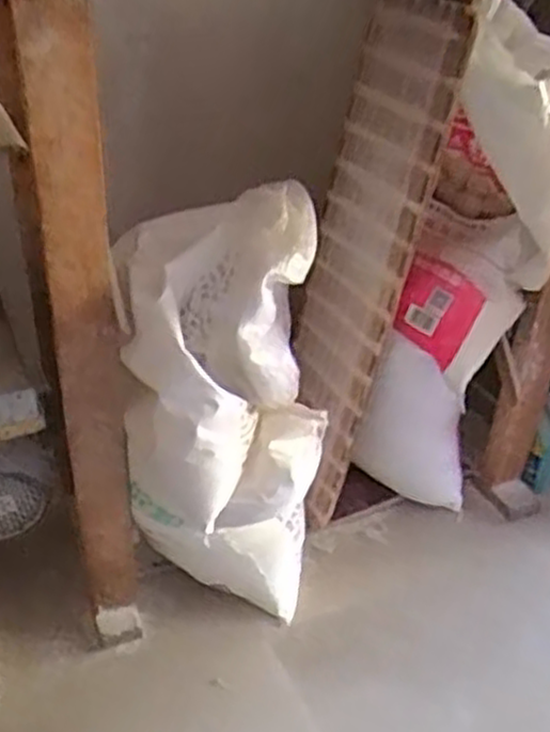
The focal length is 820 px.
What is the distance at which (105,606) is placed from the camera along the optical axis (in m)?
1.503

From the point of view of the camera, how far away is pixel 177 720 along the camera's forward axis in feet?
4.467

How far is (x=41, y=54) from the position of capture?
987mm

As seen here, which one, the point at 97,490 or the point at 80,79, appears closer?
the point at 80,79

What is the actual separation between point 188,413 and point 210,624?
52.1cm

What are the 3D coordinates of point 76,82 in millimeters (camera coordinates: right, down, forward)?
(-252, -359, 1033)

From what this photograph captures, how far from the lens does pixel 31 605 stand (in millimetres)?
1522

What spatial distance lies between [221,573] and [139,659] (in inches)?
8.53

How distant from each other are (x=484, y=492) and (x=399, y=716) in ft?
1.841

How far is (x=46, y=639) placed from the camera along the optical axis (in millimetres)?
1457

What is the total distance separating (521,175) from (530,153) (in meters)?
0.049

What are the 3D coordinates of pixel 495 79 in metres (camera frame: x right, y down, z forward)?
(0.331, -0.433, 1.271)

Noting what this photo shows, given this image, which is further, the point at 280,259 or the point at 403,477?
the point at 403,477

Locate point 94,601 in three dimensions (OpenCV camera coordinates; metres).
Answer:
(-0.337, 0.440, 1.503)

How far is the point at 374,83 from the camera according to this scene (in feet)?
4.851

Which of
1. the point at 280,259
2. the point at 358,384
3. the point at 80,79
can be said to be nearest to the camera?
the point at 80,79

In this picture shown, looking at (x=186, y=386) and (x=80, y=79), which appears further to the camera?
(x=186, y=386)

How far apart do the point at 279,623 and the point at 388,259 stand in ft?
2.306

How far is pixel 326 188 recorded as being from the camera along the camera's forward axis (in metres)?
1.617

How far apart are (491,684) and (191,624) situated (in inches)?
21.40

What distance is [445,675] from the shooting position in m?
1.460

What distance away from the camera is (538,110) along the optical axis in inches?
49.85

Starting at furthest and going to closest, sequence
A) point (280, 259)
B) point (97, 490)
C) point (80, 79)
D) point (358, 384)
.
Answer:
point (358, 384) → point (97, 490) → point (280, 259) → point (80, 79)
